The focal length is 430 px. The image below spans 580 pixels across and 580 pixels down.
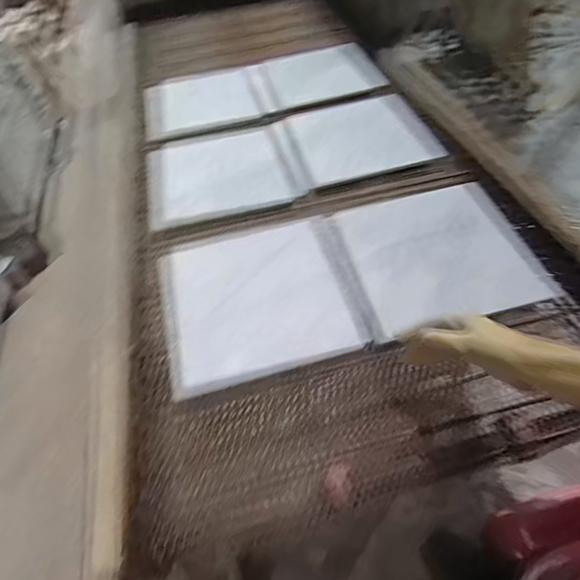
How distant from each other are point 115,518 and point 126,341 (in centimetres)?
27.9

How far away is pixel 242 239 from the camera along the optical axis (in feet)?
2.721

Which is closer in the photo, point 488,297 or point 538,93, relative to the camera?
point 488,297

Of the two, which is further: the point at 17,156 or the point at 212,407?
the point at 17,156

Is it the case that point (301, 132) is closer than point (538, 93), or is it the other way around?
point (301, 132)

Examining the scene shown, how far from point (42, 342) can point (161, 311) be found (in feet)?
3.846

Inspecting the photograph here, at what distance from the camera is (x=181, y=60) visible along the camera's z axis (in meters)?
1.580

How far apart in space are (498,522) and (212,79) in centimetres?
142.3

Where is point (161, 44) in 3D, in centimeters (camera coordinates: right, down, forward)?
(-46.9, -89.3, 153.9)

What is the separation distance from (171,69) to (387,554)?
1.723 m

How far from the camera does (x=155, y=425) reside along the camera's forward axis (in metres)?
0.622

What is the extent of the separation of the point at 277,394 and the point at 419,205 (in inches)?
18.12

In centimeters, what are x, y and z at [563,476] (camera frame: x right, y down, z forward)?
(75.7, 51.6, 118.7)

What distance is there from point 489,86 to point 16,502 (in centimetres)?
286.9

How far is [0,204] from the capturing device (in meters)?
1.602

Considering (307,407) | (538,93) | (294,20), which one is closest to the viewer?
(307,407)

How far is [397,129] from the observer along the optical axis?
1020 mm

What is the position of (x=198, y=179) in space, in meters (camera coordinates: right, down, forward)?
(-0.216, -0.262, 1.008)

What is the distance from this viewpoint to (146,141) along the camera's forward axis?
1.111 meters

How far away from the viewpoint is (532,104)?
7.412 feet

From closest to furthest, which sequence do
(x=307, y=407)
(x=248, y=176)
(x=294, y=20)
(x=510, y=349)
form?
(x=510, y=349)
(x=307, y=407)
(x=248, y=176)
(x=294, y=20)

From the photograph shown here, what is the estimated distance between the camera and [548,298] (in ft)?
2.301

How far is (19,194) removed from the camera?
164.9 centimetres
